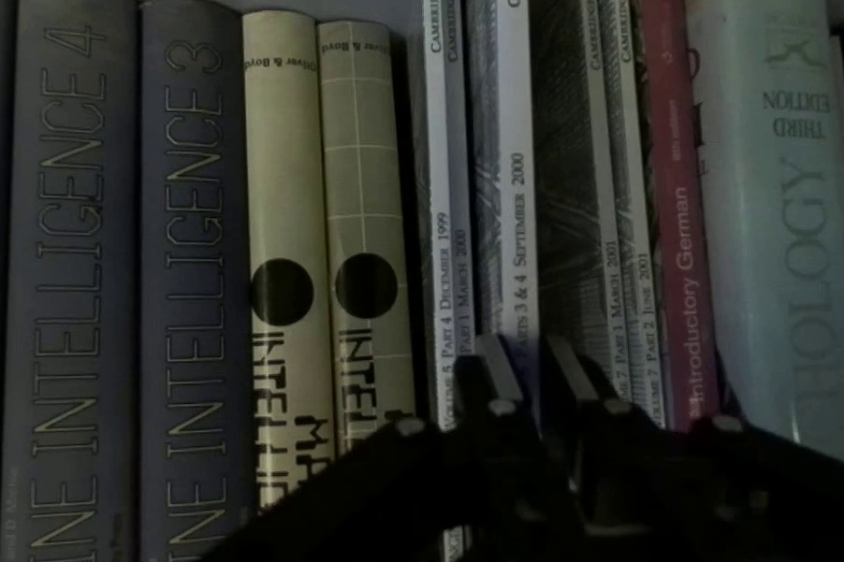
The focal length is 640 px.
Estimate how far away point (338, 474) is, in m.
0.109
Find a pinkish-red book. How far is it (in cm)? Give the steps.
Location: (676, 264)
Edge pixels: (654, 201), (700, 198)
Size in the image = √((700 - 654)² + (201 - 198)²) = 46 px
Real size ≈ 1.5 cm
Depth = focal length · real size / size in the image = 640 · 1.5 / 46 = 20.9 cm
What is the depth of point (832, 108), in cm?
19.8
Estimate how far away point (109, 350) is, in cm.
20.9
